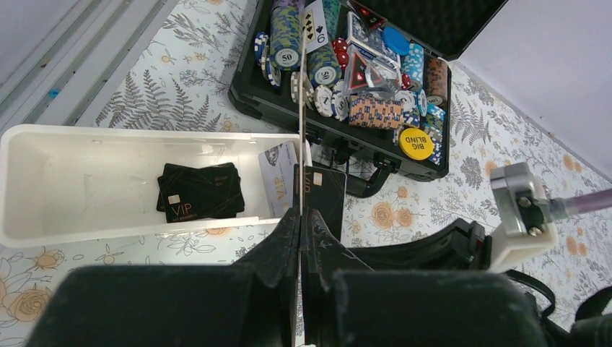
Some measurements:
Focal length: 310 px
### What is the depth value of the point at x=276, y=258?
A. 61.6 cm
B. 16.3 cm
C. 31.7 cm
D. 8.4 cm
D

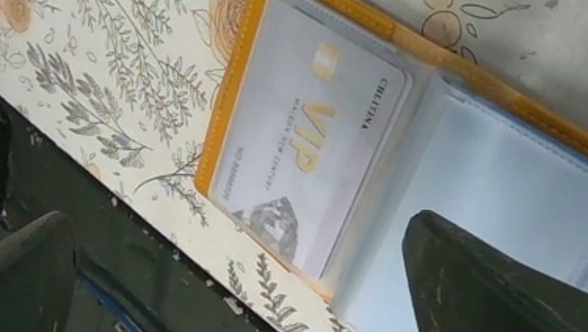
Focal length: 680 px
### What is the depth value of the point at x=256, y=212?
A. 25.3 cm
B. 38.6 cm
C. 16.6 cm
A

